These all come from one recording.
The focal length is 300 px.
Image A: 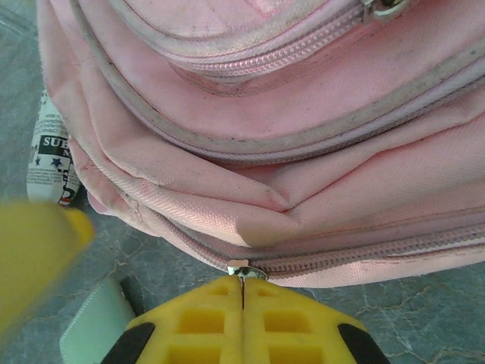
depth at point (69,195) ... 24.8 cm
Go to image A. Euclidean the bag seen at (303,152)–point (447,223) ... 5.6 cm
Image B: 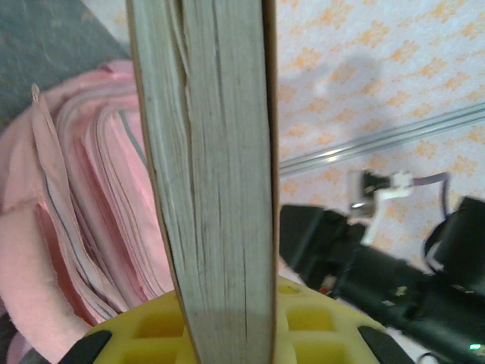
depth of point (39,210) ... 22.0 cm
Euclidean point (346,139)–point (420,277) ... 64.0 cm
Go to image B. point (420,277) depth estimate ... 23.6 cm
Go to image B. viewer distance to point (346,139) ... 82.6 cm
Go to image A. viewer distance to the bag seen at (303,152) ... 9.7 cm
